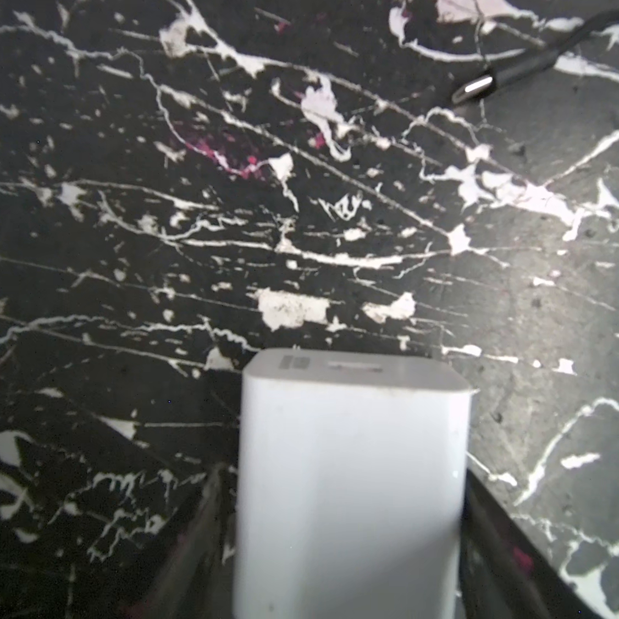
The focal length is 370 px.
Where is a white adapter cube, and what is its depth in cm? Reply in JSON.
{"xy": [351, 423], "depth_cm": 7.4}
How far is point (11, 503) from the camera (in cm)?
10.5
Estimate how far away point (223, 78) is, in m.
0.101
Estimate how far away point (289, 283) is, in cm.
10.3
